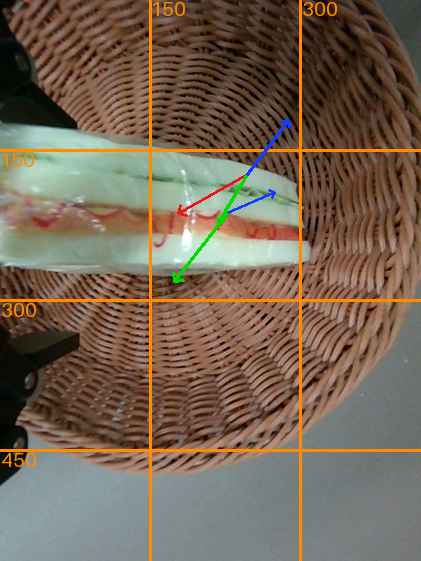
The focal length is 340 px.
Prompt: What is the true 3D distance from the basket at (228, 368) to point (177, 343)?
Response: 3.6 centimetres

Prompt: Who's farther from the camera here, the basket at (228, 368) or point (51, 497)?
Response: point (51, 497)

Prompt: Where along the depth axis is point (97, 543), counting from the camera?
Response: 26.3 centimetres

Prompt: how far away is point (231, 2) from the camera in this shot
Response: 18.6 centimetres

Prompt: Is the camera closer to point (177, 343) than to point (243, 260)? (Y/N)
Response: N

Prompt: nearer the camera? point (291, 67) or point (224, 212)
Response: point (224, 212)

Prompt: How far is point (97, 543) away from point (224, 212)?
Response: 27.8 centimetres

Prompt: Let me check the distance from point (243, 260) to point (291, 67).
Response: 12.2 centimetres

